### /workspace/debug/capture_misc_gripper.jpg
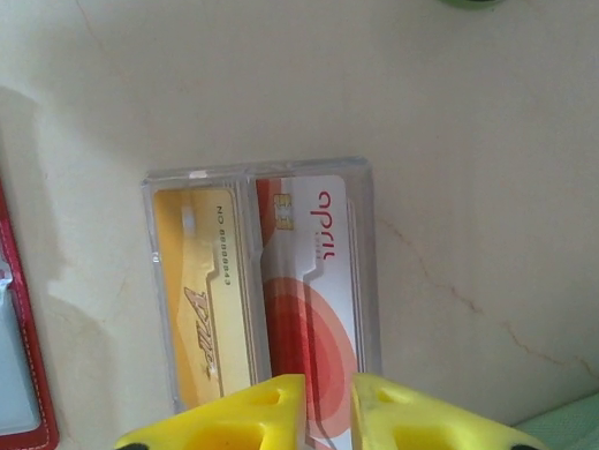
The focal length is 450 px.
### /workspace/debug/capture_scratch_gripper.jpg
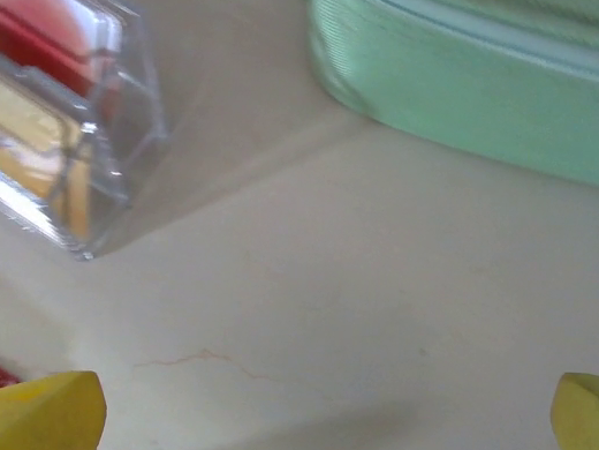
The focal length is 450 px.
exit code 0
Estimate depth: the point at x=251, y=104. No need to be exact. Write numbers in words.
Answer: one hundred ninety-five millimetres
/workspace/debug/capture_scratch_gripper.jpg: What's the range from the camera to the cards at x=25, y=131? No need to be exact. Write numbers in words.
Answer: one hundred fifty-two millimetres
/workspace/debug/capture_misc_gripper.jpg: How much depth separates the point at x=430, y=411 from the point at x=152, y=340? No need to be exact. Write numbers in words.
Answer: one hundred twenty-two millimetres
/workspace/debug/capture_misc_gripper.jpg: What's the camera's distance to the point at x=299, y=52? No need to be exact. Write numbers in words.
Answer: one hundred seventy-six millimetres
